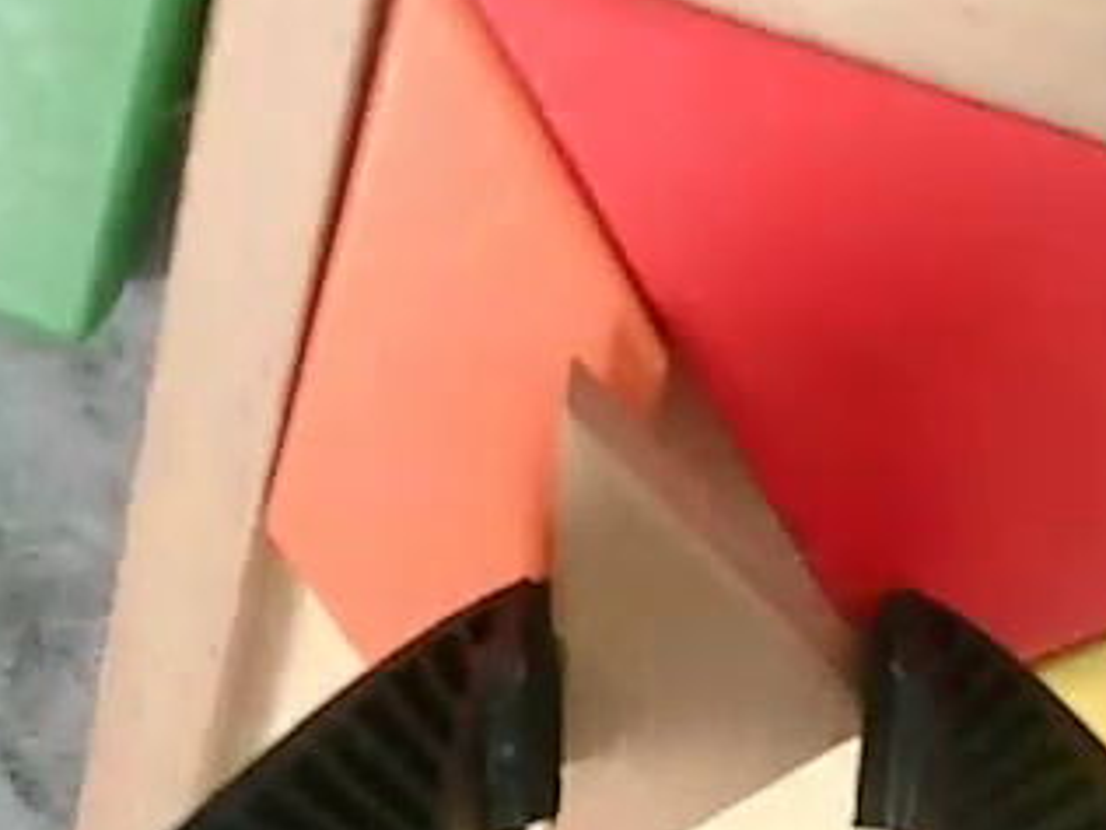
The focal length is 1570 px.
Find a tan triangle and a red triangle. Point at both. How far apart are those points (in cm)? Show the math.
Tan triangle: pixel (659, 537), depth ≈ 11.1 cm
Red triangle: pixel (1062, 327), depth ≈ 11.3 cm
Gap across the image ≈ 3.2 cm
Depth gap = 11.3 - 11.1 = 0.2 cm
Total distance = √(gap across the image² + depth gap²) = √(3.2² + 0.2²) = 3.2 cm
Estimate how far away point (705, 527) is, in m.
0.113
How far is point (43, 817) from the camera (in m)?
0.150
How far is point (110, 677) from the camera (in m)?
0.131
